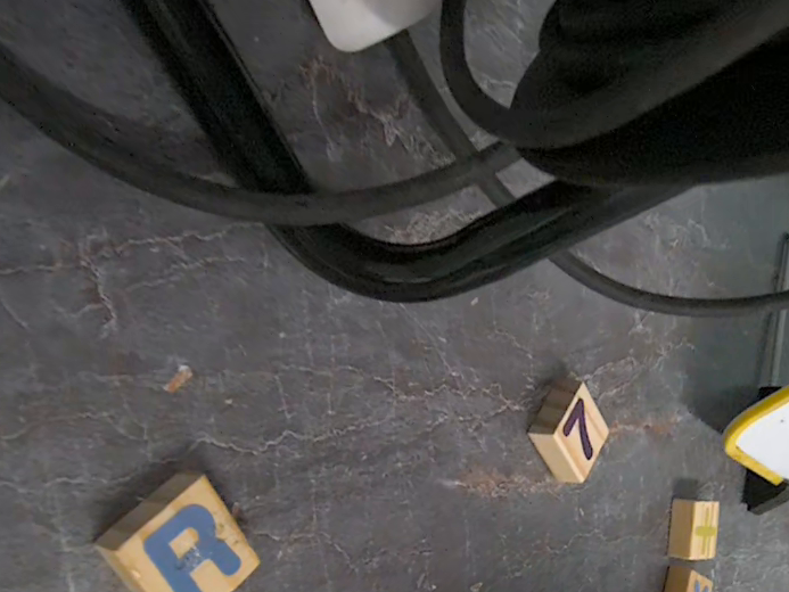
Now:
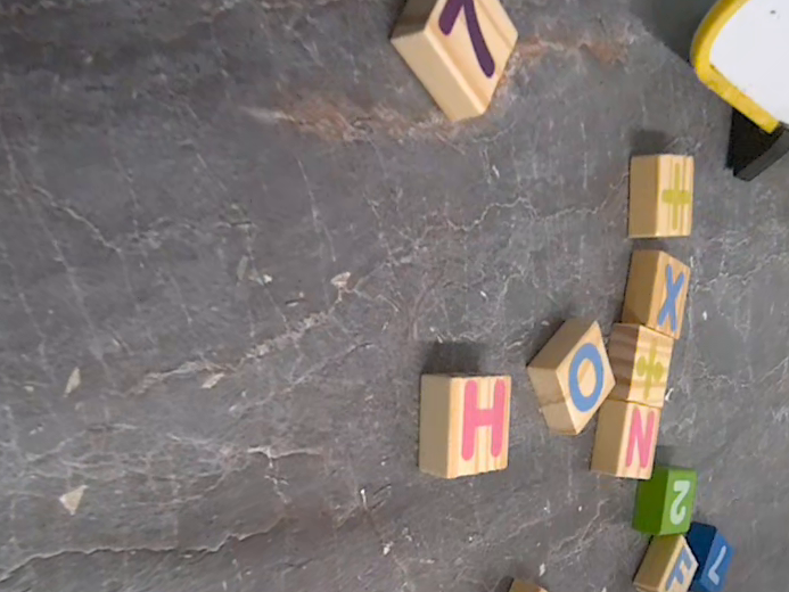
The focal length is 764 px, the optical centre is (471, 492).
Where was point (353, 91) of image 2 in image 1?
[501, 466]
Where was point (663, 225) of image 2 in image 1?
[695, 551]
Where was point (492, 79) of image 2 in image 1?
[590, 460]
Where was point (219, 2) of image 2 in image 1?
[436, 419]
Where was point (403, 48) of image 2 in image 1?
[536, 439]
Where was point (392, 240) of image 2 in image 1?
[511, 561]
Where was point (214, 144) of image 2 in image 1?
[419, 502]
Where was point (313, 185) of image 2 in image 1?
[470, 525]
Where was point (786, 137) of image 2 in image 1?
out of view
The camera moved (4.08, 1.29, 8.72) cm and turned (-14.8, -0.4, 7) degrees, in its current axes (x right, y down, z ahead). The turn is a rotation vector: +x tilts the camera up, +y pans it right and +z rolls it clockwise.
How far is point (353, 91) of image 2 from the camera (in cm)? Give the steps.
Same point in image 1: (501, 466)
Lens distortion: small, but non-square pixels can throw off triangulation
Depth by eye: about 20.8 cm
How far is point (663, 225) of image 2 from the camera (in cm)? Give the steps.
Same point in image 1: (695, 551)
Lens distortion: small, but non-square pixels can throw off triangulation
Depth by eye: about 31.3 cm
